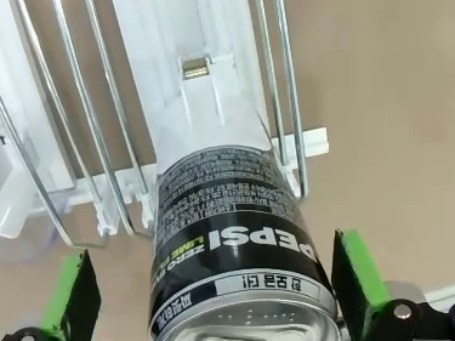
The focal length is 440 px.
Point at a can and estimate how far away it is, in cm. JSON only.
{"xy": [243, 305], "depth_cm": 10.1}
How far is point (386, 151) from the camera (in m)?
0.261
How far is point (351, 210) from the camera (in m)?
0.280
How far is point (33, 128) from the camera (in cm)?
23.5
